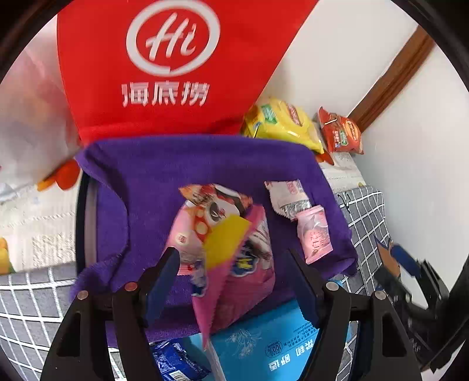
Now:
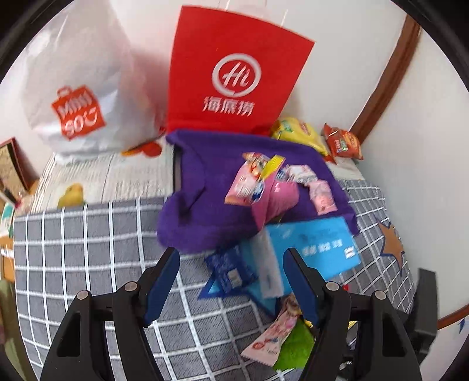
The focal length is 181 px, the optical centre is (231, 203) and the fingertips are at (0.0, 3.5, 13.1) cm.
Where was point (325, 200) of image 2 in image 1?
[319, 241]
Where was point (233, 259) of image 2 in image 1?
[175, 359]
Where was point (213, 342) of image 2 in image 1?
out of view
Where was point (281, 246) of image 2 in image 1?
[235, 369]
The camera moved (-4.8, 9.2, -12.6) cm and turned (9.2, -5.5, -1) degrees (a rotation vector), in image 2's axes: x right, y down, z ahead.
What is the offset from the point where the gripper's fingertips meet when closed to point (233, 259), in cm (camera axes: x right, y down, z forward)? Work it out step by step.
Same point in image 1: (175, 359)
Lens distortion: too large to triangulate
Estimated depth ≈ 21.8 cm
Right of the camera ≈ 0.3 cm
Down from the camera ≈ 7.0 cm
Offset = (right, down, depth) - fingertips = (0.3, 7.0, 21.8) - (0.0, 3.5, 13.1) = (0.3, 3.5, 8.7) cm
Between the fingers? no
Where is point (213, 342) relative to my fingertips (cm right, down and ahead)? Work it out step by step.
Same point in image 1: out of view, so can't triangulate
Estimated depth ≈ 16.6 cm
Right of the camera ≈ -2.1 cm
Down from the camera ≈ 16.4 cm
Offset = (right, down, depth) - fingertips = (-2.1, 16.4, 16.6) - (0.0, 3.5, 13.1) = (-2.1, 12.9, 3.5) cm
Between the fingers? no
